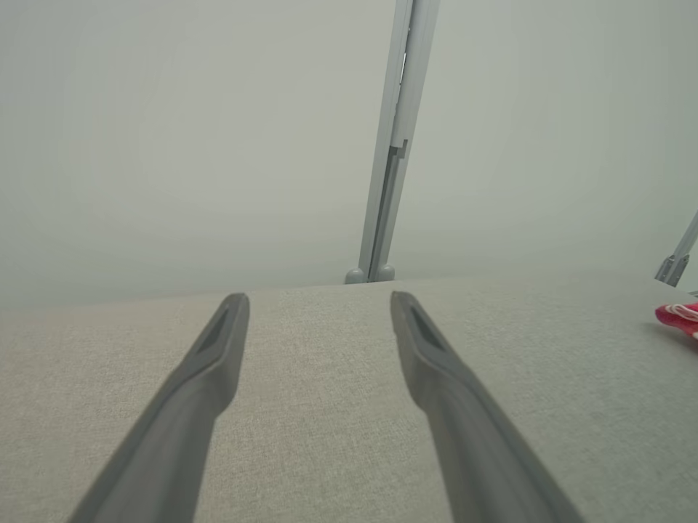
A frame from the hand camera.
**Could you estimate how much farther pixel (69,162) is from the camera than pixel (555,430) (inches)? Number only.**
9.4

**Could you estimate how much farther pixel (424,184) is from the camera than pixel (246,469) (inches)? Number only.**
20.8

**Could you estimate how much farther pixel (544,19) is from the camera than pixel (70,333) (inches)? Number only.**
13.9

**Estimate the camera's range to pixel (363,224). Report lengths in inches. Number only.**
28.4

**For the log: distance between pixel (544,19) and pixel (424,184) (inches)? Number only.**
13.8

